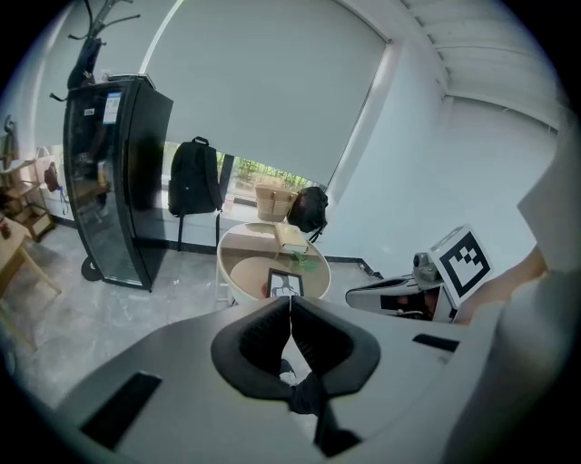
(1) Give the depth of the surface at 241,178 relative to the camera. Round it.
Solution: About 120 centimeters.
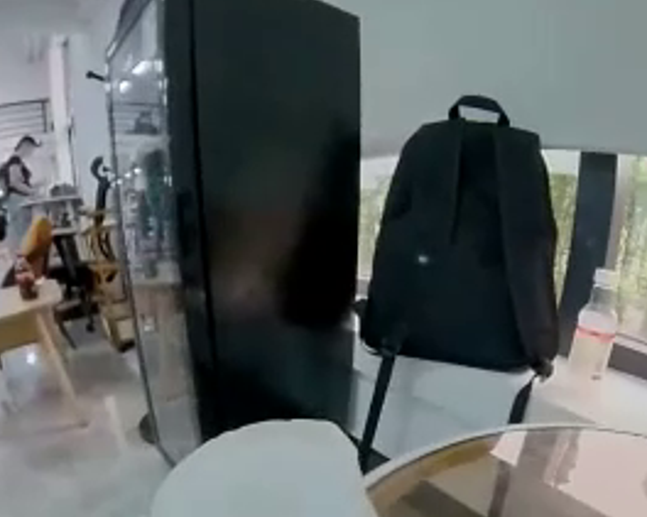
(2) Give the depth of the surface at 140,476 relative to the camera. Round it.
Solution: About 84 centimeters.
